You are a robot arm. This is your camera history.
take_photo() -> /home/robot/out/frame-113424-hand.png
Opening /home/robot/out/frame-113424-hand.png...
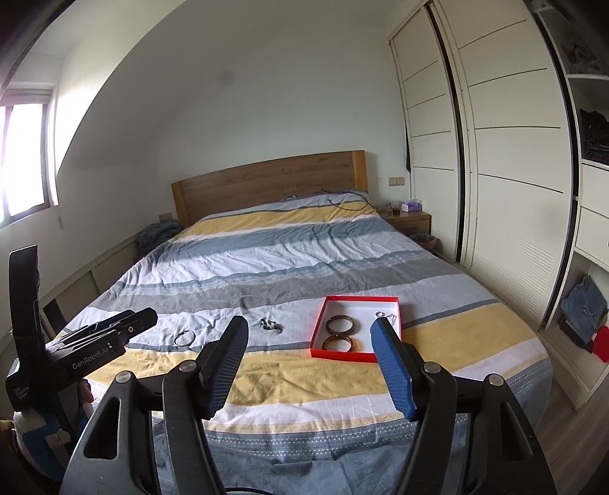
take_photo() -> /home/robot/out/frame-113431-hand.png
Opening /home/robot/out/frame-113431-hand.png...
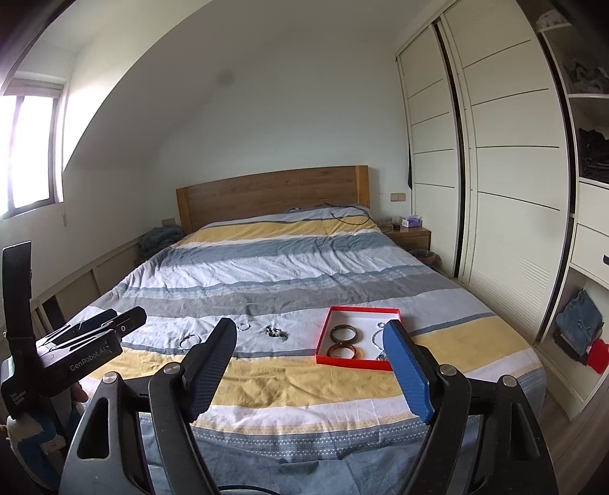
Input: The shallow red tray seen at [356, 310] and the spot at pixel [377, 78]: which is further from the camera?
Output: The spot at pixel [377, 78].
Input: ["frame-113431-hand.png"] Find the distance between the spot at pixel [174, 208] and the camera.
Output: Approx. 210 cm.
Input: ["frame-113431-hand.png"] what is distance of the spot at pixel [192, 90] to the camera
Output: Approx. 172 cm.
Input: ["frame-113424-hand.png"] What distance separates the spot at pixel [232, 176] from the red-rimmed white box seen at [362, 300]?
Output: Approx. 181 cm.
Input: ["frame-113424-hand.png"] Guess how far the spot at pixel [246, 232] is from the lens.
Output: Approx. 160 cm.
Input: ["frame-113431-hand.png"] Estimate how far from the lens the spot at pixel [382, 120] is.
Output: Approx. 196 cm.
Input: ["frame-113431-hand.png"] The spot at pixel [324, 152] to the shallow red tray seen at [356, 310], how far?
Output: Approx. 179 cm.
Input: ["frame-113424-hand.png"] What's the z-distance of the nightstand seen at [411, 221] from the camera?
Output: Approx. 190 cm.
